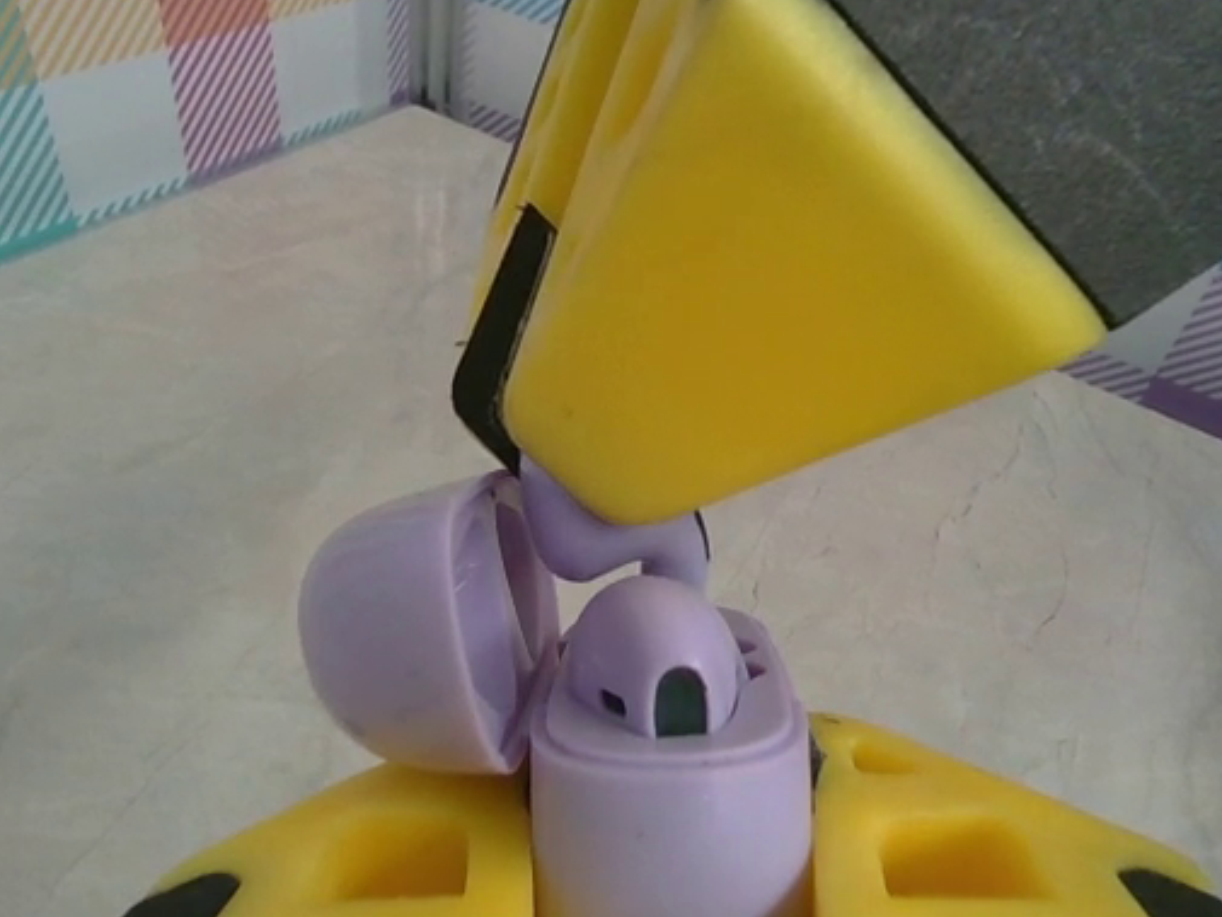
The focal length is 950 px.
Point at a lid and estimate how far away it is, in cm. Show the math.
Position in the image: (412, 639)
Opposite edges: (394, 502), (475, 773)
Apparent span = √((475 − 394)² + (773 − 502)²) = 283 px
Physical span ≈ 1.9 cm
Depth = focal length × physical span / apparent span = 950 × 1.9 / 283 = 6.4 cm
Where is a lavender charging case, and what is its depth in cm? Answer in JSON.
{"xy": [666, 843], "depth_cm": 5.8}
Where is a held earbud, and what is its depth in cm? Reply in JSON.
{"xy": [596, 533], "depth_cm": 7.8}
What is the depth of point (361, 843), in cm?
6.6
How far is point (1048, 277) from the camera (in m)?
0.061
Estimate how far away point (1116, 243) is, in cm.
6.2
